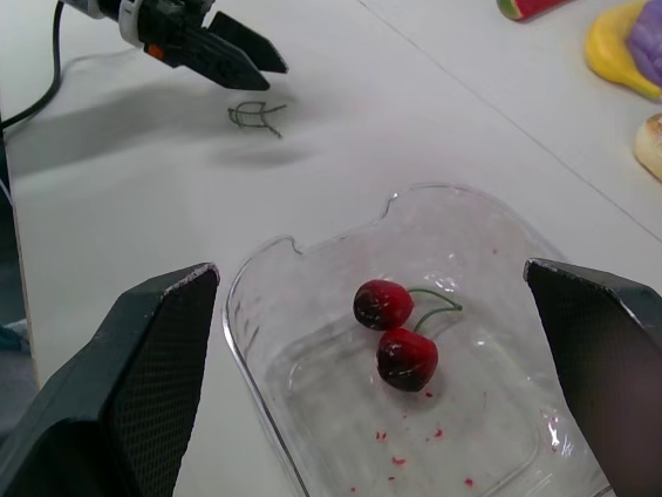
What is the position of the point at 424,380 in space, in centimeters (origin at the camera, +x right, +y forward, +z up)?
(4.7, 22.9, -6.6)

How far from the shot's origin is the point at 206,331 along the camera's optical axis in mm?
93

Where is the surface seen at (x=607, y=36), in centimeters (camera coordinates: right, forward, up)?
(27.7, 45.1, 21.2)

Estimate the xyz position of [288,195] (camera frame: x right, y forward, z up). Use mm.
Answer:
(-30, 332, 38)

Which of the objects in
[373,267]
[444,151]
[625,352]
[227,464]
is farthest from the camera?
[444,151]

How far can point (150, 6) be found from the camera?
0.316 metres

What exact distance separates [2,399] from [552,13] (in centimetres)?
69.2

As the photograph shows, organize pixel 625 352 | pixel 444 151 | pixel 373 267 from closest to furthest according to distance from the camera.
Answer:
1. pixel 625 352
2. pixel 373 267
3. pixel 444 151

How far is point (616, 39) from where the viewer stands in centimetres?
44.9

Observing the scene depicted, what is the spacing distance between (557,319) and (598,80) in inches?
17.82

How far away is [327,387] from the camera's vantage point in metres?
0.241

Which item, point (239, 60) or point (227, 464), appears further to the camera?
point (239, 60)

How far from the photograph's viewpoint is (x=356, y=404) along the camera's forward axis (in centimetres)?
23.5

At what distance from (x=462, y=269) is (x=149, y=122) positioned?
0.276m

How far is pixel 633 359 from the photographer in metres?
0.067

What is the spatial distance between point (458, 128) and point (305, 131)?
0.429 feet

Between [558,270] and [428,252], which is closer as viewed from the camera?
[558,270]

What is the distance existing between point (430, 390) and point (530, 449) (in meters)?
0.053

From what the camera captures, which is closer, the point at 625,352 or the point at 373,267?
the point at 625,352

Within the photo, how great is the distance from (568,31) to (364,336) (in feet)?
1.499

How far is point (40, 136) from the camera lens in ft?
1.207

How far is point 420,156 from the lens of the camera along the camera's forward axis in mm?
363

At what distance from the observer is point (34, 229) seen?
12.23 inches
